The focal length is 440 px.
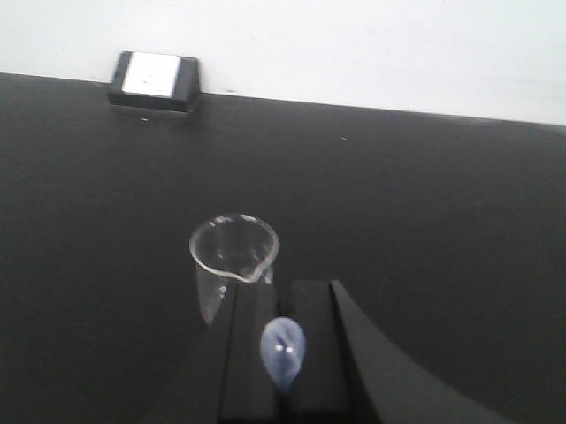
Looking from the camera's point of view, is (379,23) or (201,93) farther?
(201,93)

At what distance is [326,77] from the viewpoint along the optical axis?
78.7 centimetres

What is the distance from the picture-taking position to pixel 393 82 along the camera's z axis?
2.555ft

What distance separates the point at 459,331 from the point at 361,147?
0.350 m

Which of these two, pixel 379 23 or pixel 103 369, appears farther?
pixel 379 23

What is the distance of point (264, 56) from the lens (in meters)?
0.779

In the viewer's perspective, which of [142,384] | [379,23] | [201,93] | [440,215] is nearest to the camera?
[142,384]

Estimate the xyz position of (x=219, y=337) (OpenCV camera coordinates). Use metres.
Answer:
(-0.014, 0.030, 0.093)

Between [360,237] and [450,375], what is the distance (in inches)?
7.31

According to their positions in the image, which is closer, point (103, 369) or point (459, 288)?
point (103, 369)

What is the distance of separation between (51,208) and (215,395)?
21.14 inches

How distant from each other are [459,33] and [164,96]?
50.1cm

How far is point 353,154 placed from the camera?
0.679m

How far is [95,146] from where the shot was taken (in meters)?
0.660

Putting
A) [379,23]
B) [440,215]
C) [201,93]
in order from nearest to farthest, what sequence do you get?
[440,215], [379,23], [201,93]

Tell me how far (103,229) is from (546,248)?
522mm

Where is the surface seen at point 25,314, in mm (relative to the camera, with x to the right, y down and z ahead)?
(-243, 111, 413)

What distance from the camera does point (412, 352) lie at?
401 mm

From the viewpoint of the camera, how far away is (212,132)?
71.1 cm

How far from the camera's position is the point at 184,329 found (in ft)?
1.336

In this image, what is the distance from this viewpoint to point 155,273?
1.513ft

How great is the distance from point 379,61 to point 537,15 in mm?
245

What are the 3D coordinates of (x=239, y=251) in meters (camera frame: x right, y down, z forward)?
(-0.042, 0.050, 0.406)
